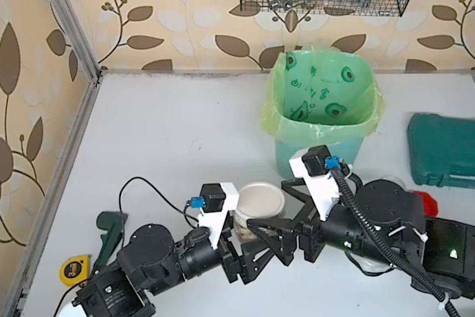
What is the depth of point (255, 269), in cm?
58.9
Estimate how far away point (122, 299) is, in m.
0.542
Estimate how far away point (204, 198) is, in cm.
55.6
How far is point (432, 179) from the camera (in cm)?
95.3
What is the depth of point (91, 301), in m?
0.539
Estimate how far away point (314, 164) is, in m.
0.514
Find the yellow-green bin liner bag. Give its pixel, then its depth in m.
(317, 99), 1.003 m
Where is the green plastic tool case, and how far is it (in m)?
(470, 152), 0.983 m
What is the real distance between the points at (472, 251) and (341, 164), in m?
0.177
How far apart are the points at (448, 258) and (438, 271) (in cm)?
2.0
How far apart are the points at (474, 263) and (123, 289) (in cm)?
44.1
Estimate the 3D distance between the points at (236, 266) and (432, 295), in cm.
25.6
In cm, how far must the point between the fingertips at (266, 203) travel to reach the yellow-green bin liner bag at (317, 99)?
44.1
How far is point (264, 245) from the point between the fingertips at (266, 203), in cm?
6.0
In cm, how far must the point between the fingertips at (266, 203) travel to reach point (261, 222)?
6.2
